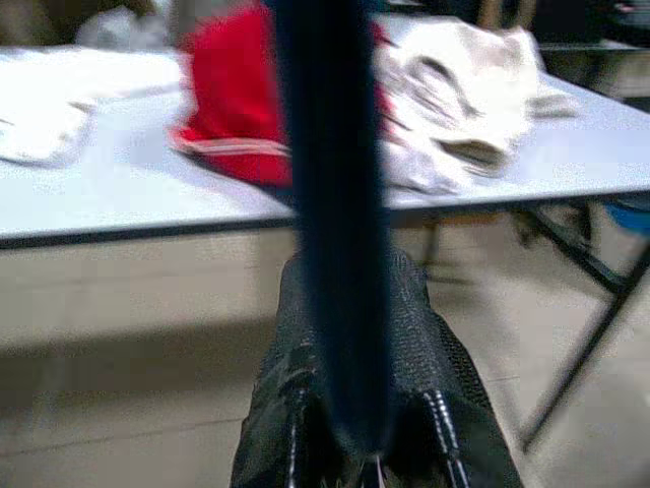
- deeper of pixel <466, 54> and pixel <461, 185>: pixel <466, 54>
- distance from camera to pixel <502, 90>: 58.0 centimeters
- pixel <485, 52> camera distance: 56.4 centimeters
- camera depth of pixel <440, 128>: 49.1 centimeters
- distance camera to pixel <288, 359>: 6.4 centimeters
